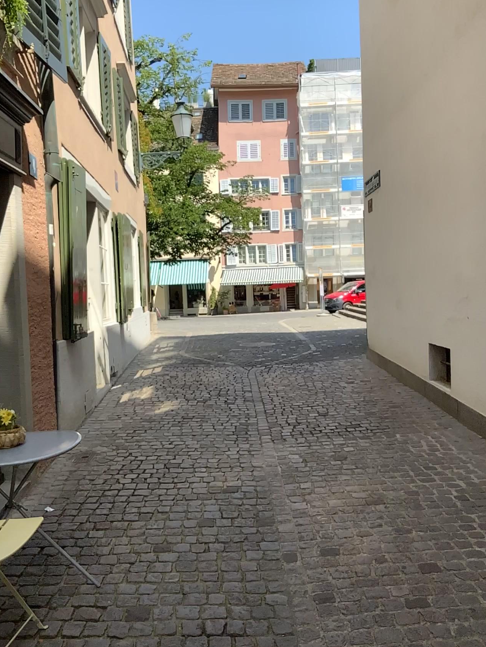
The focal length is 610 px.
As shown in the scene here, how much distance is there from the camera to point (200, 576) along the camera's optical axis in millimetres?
2855

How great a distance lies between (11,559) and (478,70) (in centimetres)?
438

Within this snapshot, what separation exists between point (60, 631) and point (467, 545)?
1917 mm

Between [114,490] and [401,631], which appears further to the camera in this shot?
[114,490]

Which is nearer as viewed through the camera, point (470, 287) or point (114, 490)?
point (114, 490)

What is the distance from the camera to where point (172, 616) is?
100 inches

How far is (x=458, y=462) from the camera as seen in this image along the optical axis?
416 centimetres

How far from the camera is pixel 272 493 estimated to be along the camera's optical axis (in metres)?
3.86

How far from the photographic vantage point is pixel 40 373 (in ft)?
14.3

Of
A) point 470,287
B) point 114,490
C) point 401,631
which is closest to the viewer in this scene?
point 401,631

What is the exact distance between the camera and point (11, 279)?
4.08 meters

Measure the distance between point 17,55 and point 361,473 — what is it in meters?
3.65

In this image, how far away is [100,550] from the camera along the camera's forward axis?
310 cm

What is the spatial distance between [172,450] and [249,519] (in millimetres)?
1469

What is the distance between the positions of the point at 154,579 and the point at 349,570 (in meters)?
0.90

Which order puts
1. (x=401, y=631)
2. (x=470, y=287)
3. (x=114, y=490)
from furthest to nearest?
(x=470, y=287) → (x=114, y=490) → (x=401, y=631)

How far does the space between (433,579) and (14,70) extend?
155 inches

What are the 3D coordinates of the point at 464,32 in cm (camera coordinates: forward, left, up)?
(467, -170, 223)

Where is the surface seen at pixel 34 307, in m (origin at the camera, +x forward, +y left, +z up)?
(4.33, 1.47, 0.11)

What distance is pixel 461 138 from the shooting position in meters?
4.83

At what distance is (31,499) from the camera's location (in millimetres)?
3740

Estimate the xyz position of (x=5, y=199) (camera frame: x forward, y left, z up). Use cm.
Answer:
(402, 155, 82)
